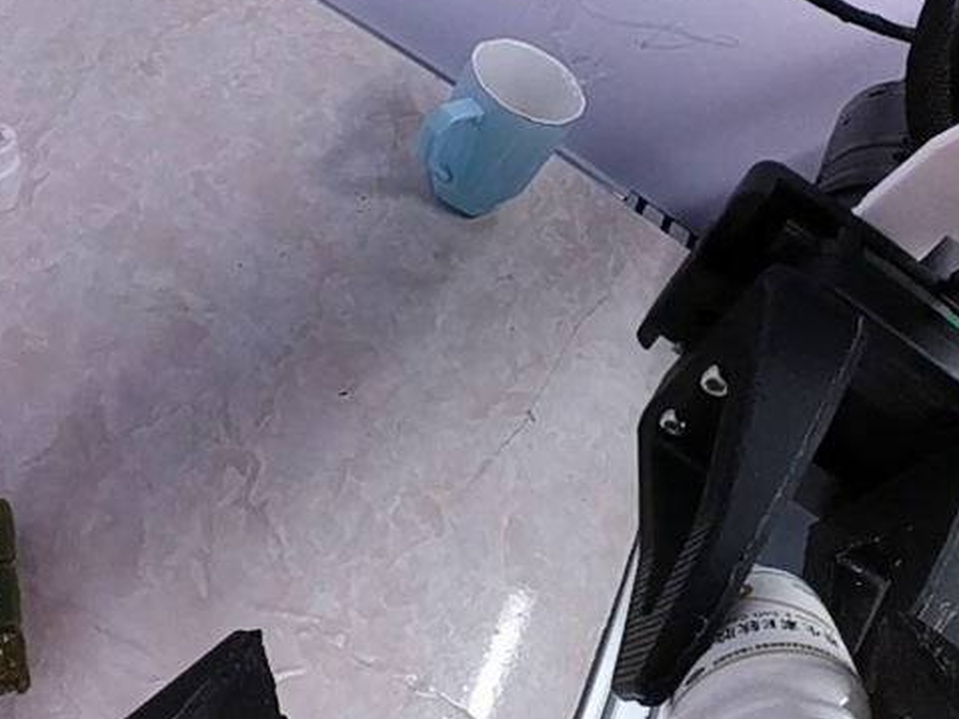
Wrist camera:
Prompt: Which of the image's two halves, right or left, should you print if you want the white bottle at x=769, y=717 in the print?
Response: right

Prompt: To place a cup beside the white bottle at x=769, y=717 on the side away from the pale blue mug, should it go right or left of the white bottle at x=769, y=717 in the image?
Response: right

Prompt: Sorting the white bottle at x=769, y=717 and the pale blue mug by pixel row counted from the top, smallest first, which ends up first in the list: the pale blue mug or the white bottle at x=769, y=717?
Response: the pale blue mug

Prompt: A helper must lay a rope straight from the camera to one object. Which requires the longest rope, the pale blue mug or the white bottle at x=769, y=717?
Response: the pale blue mug

